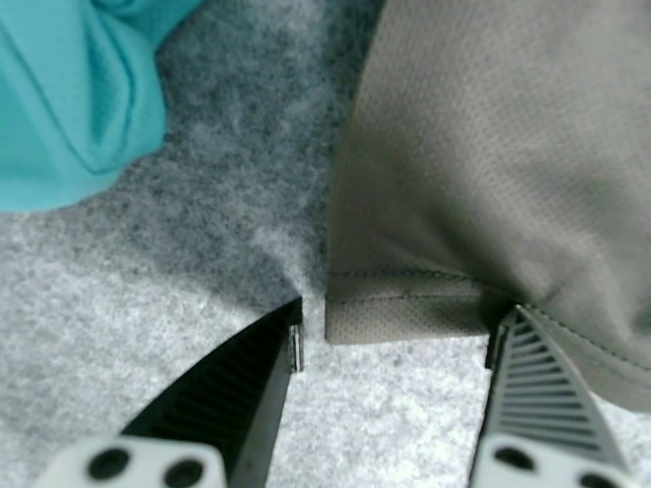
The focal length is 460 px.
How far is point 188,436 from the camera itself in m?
0.08

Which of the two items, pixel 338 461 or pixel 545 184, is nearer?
pixel 545 184

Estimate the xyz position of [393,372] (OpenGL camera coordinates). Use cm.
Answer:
(1.9, -3.5, -12.7)

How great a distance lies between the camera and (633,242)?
0.11 metres

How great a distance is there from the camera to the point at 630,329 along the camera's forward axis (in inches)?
4.68

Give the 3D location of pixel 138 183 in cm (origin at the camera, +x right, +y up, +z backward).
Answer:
(-4.4, 1.5, -10.9)

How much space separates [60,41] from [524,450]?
96 mm

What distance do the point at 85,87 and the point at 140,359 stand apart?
0.08m

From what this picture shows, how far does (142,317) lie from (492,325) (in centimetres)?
9.1

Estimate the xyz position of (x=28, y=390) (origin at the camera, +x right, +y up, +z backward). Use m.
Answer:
(-0.085, -0.042, -0.132)

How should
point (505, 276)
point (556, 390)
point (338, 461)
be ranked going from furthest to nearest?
1. point (338, 461)
2. point (505, 276)
3. point (556, 390)

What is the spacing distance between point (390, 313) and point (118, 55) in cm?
8.2

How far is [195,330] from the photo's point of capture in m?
0.12

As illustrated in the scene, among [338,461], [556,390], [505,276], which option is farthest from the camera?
[338,461]

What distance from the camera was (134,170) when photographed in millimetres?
108

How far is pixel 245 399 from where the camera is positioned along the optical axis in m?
0.09

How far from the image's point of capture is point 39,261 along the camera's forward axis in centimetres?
11.7

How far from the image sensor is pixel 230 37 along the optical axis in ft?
0.32

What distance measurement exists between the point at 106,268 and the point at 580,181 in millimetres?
116

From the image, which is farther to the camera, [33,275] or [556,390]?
[33,275]

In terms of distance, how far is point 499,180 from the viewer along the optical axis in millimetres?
104

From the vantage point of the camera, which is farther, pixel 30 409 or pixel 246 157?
pixel 30 409

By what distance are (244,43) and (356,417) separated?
0.10 metres
